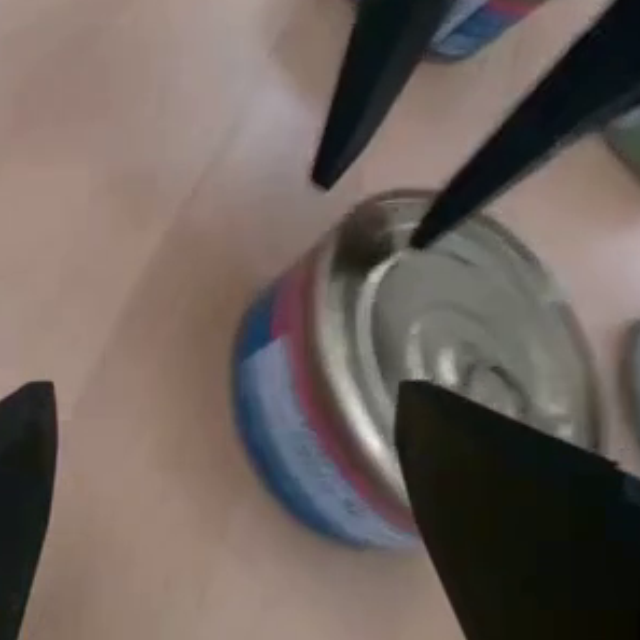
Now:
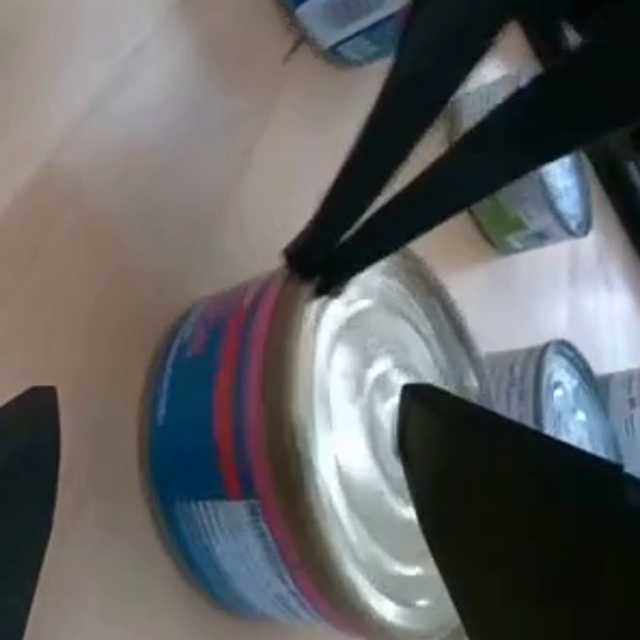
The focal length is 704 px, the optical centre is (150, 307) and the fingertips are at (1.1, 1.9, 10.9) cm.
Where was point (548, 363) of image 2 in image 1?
out of view
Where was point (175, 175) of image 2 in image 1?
[293, 199]
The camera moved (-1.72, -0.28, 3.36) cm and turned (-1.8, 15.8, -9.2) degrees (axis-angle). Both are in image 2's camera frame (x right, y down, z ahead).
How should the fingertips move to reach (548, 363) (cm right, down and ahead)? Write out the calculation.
In image 1: out of view, so can't triangulate
Depth ≈ 24.9 cm
Right of the camera = (x − centre x) × depth / focal length = (548 − 150) × 24.9 / 704 = 14.1 cm
Down from the camera = (y − centre y) × depth / focal length = (363 − 307) × 24.9 / 704 = 2.0 cm
From the fingertips = (right, down, depth) − fingertips = (14.1, 2.0, 24.9) − (1.1, 1.9, 10.9) = (13.0, 0.1, 14.0) cm
Between the fingers? no
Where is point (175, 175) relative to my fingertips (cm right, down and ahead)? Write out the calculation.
In image 1: (293, 199)
Lens distortion: small
Without the rotation = (293, 199) rotated by (1.8, -15.8, 9.2) degrees = (115, 187)
Shift in x = 115 − 175 = -60 px
Pixels from centre = 115 − 150 = -35 px
Depth = (focal length × move right − pixels from centre × move ahead) / shift = (704 × (-1.72) − (-35) × 3.36) / (-60) = (-1210.88 − (-117.6)) / (-60) = -1093.28 / (-60) = 18.2 cm
Right of the camera = (x − centre x) × depth / focal length = (175 − 150) × 18.2 / 704 = 0.6 cm
Down from the camera = (y − centre y) × depth / focal length = (175 − 307) × 18.2 / 704 = -3.4 cm
From the fingertips = (right, down, depth) − fingertips = (0.6, -3.4, 18.2) − (1.1, 1.9, 10.9) = (-0.5, -5.3, 7.3) cm
Between the fingers? no
